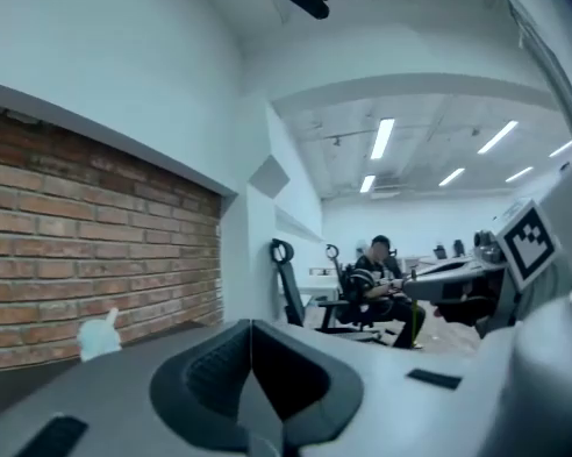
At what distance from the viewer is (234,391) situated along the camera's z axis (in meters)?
0.07

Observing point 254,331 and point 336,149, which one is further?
point 336,149

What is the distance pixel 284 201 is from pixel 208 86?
3.773 ft

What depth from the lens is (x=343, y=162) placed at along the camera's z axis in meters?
3.83

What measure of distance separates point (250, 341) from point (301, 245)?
2.98m

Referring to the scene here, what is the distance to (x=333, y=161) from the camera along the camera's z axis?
3.76 meters

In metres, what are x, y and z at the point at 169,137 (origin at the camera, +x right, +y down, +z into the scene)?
(-0.410, -0.340, 0.507)

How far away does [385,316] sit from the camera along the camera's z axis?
4.930 ft

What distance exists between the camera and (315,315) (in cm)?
272.5

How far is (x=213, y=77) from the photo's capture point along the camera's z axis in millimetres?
784

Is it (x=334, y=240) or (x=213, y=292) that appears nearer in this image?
(x=213, y=292)

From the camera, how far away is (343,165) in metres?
3.99

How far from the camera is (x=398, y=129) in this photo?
9.112ft

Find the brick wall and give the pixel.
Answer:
[21,241]

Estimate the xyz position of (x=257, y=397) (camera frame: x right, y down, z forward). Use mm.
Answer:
(-44, 360, 281)

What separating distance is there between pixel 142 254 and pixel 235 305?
0.58m

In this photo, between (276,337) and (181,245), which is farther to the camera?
(181,245)

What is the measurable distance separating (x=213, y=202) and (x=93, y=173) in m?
0.62
